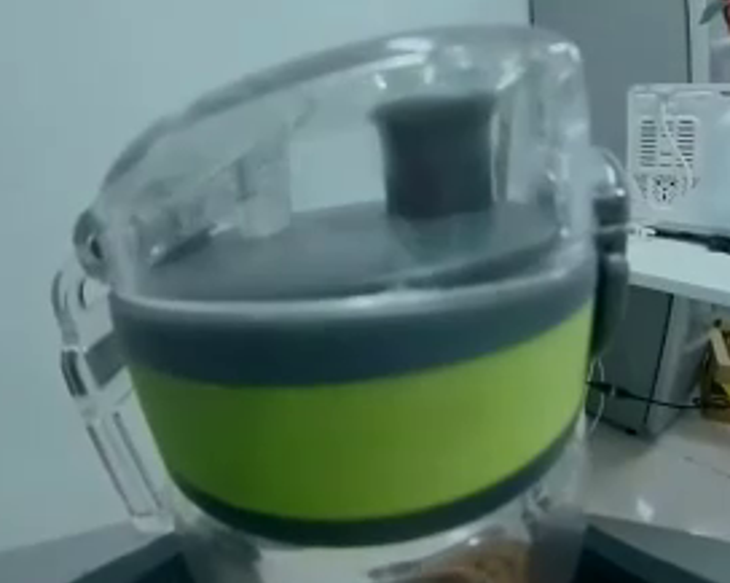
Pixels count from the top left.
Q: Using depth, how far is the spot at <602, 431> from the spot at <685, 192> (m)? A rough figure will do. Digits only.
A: 0.97
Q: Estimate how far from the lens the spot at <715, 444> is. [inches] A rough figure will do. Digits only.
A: 39
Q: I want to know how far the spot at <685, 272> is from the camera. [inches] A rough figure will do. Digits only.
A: 16
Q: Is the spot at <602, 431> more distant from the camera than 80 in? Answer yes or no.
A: no
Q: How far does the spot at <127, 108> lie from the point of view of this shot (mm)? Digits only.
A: 646
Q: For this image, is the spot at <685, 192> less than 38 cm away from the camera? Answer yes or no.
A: no
